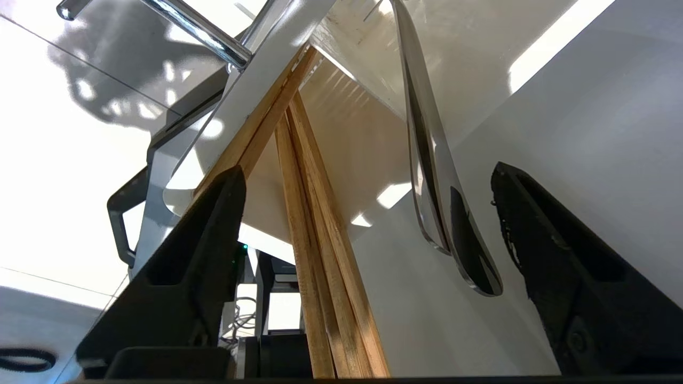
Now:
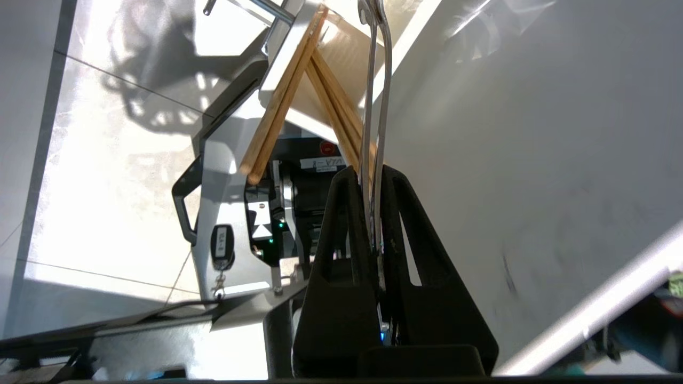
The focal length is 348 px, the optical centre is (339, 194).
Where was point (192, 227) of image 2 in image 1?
[131, 248]
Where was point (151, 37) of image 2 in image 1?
[111, 8]
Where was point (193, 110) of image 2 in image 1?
[156, 103]
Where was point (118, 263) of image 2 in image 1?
[49, 262]
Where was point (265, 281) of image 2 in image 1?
hidden
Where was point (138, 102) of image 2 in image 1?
[88, 84]
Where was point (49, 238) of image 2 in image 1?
out of view
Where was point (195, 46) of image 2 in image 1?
[167, 27]
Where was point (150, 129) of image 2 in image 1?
[101, 118]
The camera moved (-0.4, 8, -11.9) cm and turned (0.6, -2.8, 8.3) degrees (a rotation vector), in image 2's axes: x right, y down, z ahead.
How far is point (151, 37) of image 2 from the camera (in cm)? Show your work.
In image 1: (111, 8)
Lens distortion: small
With the camera's turn undone = (111, 8) rotated by (-0.6, 2.8, -8.3) degrees = (113, 51)
Parallax in x = 113 - 151 = -38 px
Pixels from centre = 113 - 339 = -226 px
Depth = (focal length · move right - pixels from centre · move ahead) / parallax = (348 · (-0.4) - (-226) · (-11.9)) / (-38) = (-139.2 - 2689.4) / (-38) = -2828.6 / (-38) = 74.4 cm
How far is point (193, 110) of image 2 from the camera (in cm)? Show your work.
In image 1: (156, 103)
Lens distortion: small
With the camera's turn undone = (156, 103) rotated by (-0.6, 2.8, -8.3) degrees = (167, 134)
Parallax in x = 167 - 193 = -26 px
Pixels from centre = 167 - 339 = -172 px
Depth = (focal length · move right - pixels from centre · move ahead) / parallax = (348 · (-0.4) - (-172) · (-11.9)) / (-26) = (-139.2 - 2046.8) / (-26) = -2186 / (-26) = 84.1 cm
